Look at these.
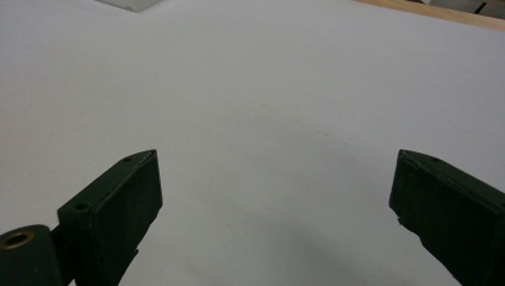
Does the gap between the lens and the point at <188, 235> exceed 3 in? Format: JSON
{"value": true}

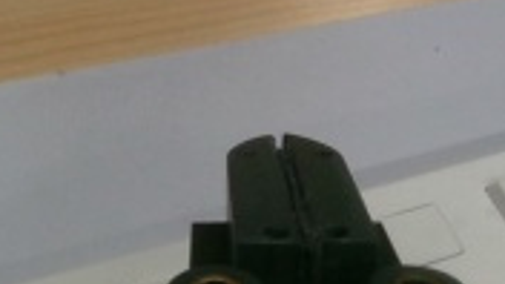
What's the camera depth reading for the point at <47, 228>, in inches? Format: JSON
{"value_in": 6.4}

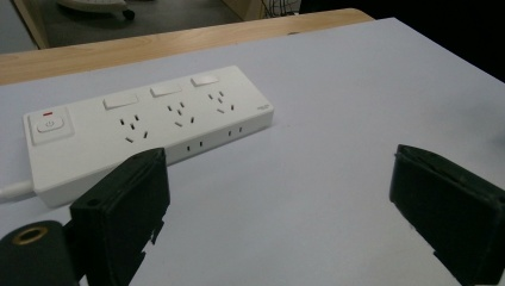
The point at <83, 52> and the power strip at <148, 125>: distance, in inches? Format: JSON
{"value_in": 8.8}

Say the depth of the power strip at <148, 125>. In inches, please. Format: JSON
{"value_in": 9.2}

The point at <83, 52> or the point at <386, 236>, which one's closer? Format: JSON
{"value": "point at <386, 236>"}

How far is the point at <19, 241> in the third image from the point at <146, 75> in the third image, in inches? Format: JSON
{"value_in": 11.4}

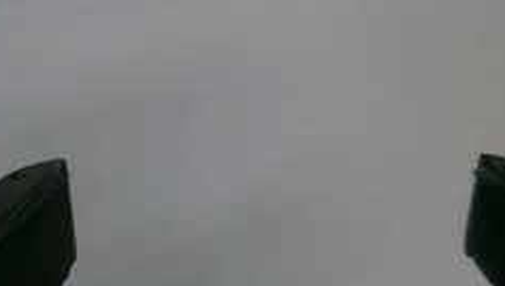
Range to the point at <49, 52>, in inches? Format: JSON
{"value_in": 7.6}

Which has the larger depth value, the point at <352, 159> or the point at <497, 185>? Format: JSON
{"value": "point at <352, 159>"}

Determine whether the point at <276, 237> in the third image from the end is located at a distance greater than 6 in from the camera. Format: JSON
{"value": false}

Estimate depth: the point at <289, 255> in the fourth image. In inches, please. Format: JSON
{"value_in": 6.4}

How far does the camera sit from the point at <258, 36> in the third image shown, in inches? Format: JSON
{"value_in": 18.5}

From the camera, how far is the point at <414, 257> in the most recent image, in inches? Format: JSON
{"value_in": 6.9}

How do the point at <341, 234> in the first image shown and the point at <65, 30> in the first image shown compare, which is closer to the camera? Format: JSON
{"value": "point at <341, 234> in the first image shown"}

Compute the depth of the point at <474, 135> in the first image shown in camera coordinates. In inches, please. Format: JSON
{"value_in": 7.2}

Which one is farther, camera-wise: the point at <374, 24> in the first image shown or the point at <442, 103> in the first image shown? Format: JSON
{"value": "point at <374, 24> in the first image shown"}

